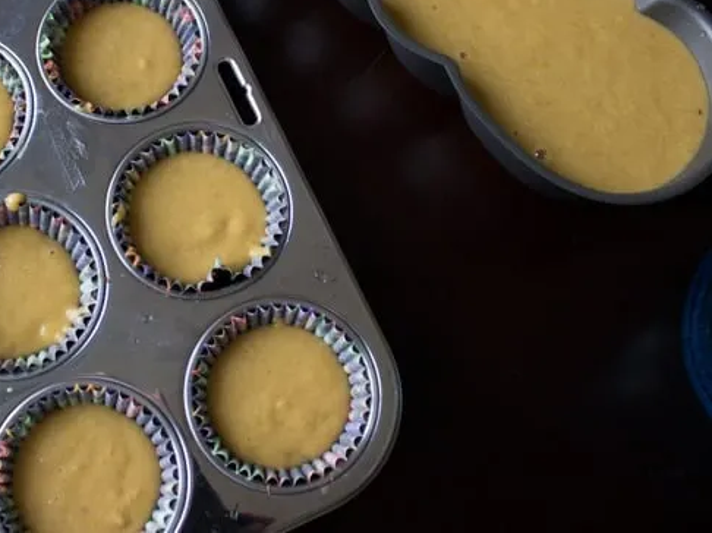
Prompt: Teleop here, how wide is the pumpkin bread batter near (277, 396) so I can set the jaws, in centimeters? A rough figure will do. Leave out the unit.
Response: 5

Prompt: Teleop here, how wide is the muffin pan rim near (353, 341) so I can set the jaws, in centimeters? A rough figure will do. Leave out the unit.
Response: 7

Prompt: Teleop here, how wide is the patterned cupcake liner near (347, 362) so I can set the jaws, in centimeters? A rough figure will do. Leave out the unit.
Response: 7

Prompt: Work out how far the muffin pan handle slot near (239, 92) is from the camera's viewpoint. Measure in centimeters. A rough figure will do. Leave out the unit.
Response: 58

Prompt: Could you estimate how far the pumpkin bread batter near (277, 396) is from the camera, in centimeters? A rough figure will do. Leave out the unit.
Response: 54

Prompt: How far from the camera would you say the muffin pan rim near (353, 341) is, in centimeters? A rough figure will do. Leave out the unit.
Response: 53

